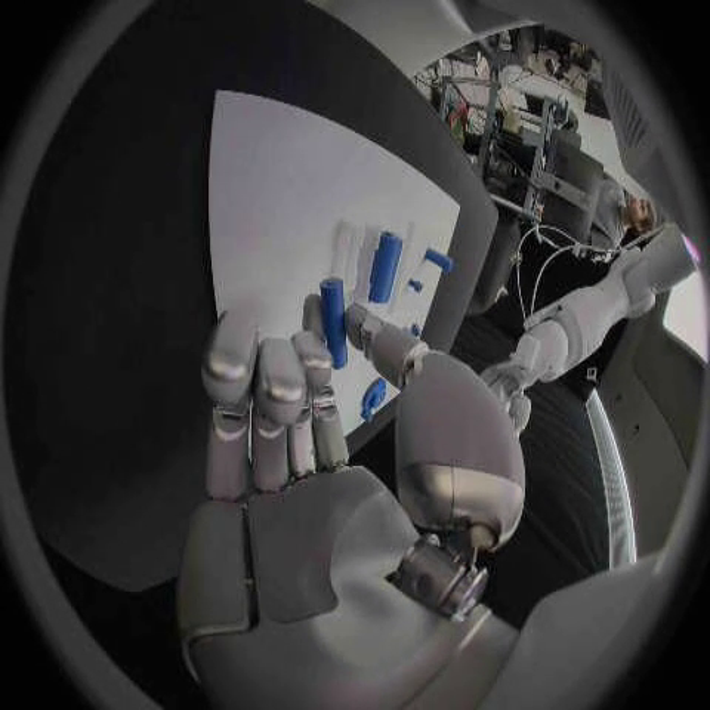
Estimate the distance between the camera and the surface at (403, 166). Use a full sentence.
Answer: From the viewpoint of this photo, the surface at (403, 166) is 0.170 m away.
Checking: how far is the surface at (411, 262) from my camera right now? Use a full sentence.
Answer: The distance from the camera to the surface at (411, 262) is 0.256 m.
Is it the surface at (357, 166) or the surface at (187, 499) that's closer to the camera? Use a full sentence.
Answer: The surface at (357, 166) and the surface at (187, 499) differ in depth, and the closer of them is the surface at (357, 166).
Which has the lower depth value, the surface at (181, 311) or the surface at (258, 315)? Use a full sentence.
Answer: Between the surface at (181, 311) and the surface at (258, 315), the one closer to the camera is the surface at (181, 311).
